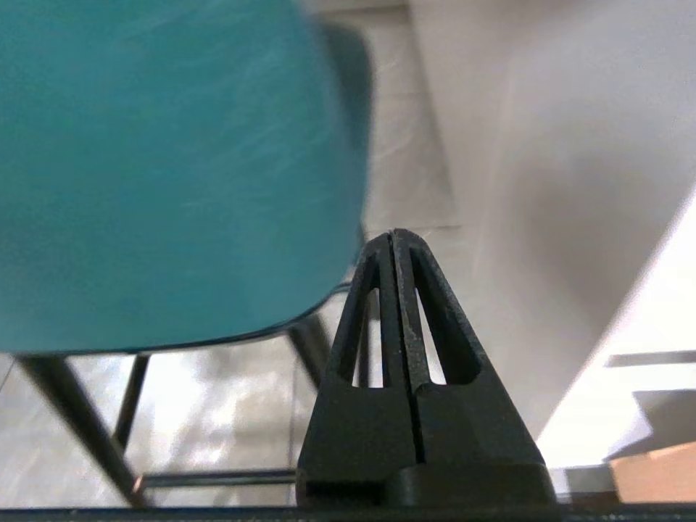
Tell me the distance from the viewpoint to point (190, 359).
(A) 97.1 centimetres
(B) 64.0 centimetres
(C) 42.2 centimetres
A

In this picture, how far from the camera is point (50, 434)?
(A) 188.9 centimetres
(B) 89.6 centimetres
B

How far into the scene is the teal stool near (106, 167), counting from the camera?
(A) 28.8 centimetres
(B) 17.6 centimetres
B

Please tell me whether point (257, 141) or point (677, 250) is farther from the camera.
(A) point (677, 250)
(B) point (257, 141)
A

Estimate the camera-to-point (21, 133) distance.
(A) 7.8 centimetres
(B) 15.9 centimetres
B

